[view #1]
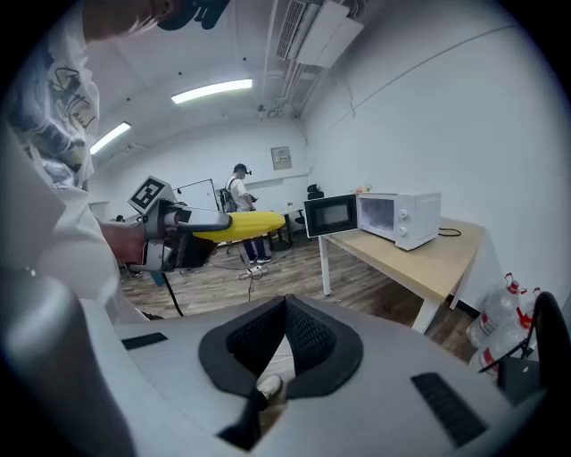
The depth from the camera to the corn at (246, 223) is 0.7 feet.
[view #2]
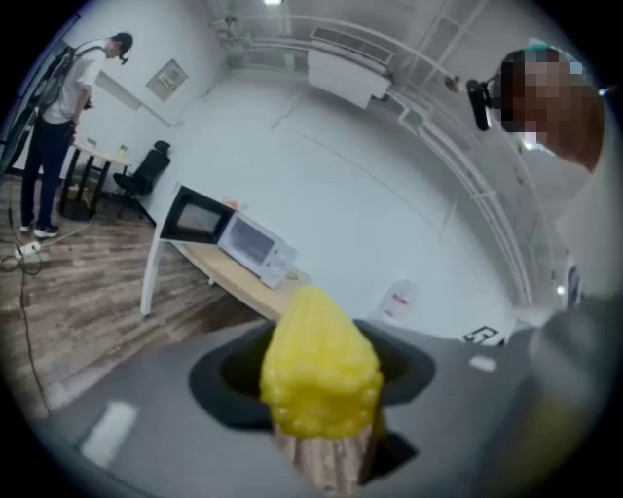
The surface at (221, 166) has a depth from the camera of 5.1 feet.
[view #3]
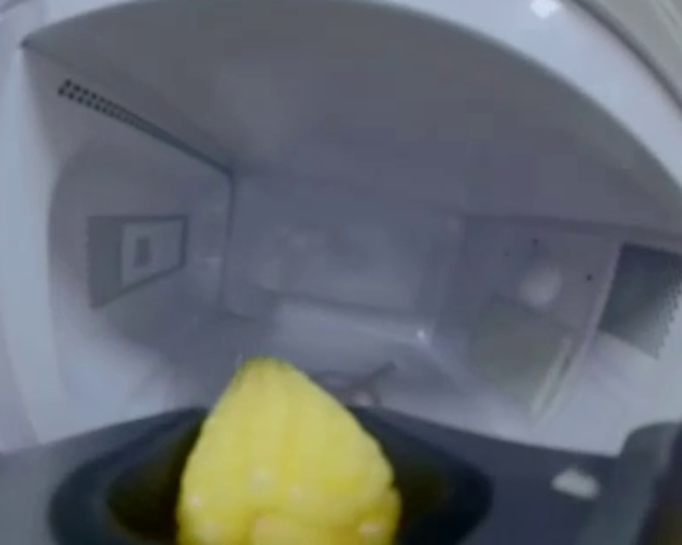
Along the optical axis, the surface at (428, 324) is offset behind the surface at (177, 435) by 0.9 feet.
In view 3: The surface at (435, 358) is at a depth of 1.0 feet.
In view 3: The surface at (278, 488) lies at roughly 0.2 feet from the camera.
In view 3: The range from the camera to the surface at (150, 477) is 0.2 feet.
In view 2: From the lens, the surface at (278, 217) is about 5.1 feet away.
